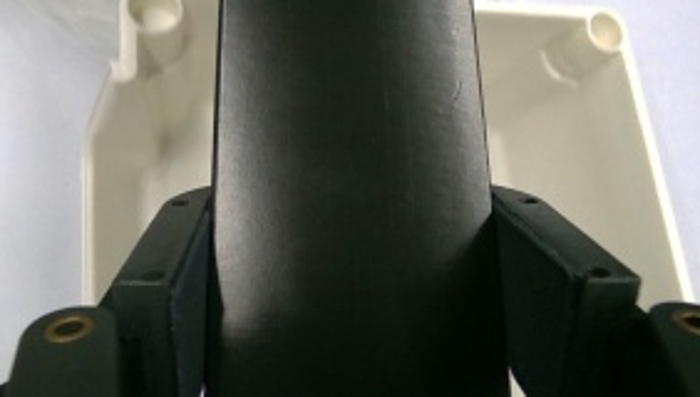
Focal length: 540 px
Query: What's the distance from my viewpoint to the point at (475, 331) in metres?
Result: 0.087 meters, roughly.
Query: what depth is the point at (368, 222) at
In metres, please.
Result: I'd say 0.088 meters.
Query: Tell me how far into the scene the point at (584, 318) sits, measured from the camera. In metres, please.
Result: The point at (584, 318) sits about 0.071 meters away.
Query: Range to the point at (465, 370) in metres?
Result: It's roughly 0.085 meters from the lens.
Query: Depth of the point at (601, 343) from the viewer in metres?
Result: Maybe 0.073 meters.
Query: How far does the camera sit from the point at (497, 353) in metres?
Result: 0.087 meters.
